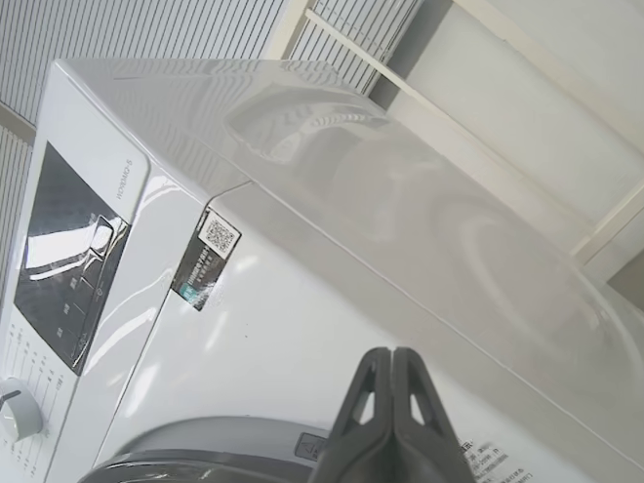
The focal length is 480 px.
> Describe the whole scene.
A white front-loading appliance, which looks like a washing machine, is seen at a steep tilt, with a dark display, a knob and part of its round door on the front. A sticker with a QR code is near its top edge, and pale beams and ribbed panels are in the background. Dark gripper fingers reach in from the bottom of the view.
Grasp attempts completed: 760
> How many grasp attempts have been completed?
760 grasp attempts have been completed.
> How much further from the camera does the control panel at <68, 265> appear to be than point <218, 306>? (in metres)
0.049
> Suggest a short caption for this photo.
Tilted close-up of a white washing machine
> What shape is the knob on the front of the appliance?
Round
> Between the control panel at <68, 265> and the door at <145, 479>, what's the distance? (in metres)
0.157
